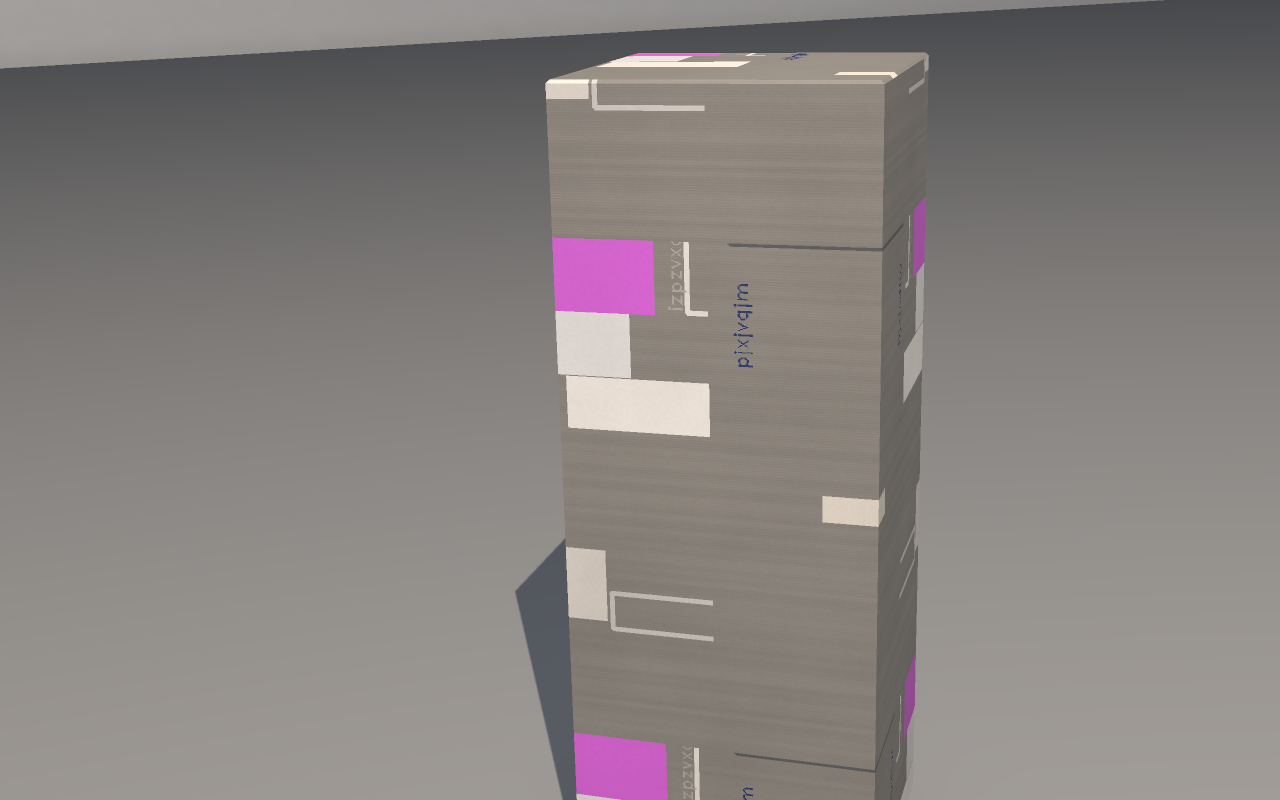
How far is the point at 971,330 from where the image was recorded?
972 millimetres

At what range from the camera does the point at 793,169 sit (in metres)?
0.362

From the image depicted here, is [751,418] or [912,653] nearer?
[751,418]

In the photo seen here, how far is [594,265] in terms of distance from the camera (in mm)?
383

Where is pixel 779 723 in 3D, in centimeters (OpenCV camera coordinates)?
(3.4, 7.9, 40.2)

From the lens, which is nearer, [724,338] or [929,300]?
[724,338]

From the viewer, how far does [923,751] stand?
1.613 feet

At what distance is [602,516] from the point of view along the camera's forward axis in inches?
15.77

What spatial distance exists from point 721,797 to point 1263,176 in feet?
4.011

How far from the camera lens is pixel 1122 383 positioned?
0.857 m

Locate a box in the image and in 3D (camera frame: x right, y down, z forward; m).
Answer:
(741, 419), at (0.024, 0.005, 0.383)

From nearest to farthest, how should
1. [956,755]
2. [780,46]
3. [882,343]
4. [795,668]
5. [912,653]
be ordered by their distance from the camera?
[882,343]
[795,668]
[912,653]
[956,755]
[780,46]

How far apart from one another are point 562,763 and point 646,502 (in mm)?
129

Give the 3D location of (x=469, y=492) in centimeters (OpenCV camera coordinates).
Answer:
(-7.5, 4.1, 72.4)

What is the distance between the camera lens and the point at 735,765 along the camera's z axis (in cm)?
40.9

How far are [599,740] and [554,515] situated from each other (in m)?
0.278

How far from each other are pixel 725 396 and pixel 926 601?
0.242 m

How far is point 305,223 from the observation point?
1.378 m
